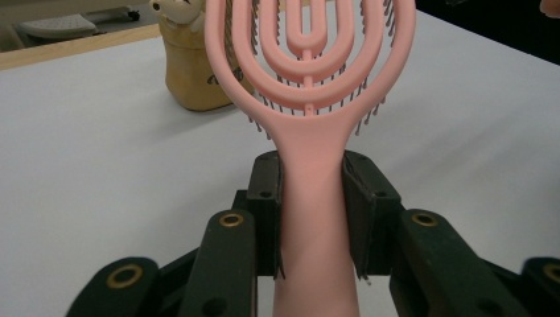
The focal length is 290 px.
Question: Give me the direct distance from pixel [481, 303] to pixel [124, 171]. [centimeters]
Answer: 22.2 centimeters

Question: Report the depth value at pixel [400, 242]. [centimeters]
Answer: 6.1 centimeters

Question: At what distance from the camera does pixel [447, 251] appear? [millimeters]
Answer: 53 millimeters

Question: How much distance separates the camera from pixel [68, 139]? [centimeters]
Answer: 23.0 centimeters

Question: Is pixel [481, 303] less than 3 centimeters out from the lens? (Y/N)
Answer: N

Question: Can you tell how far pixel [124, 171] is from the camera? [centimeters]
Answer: 21.0 centimeters

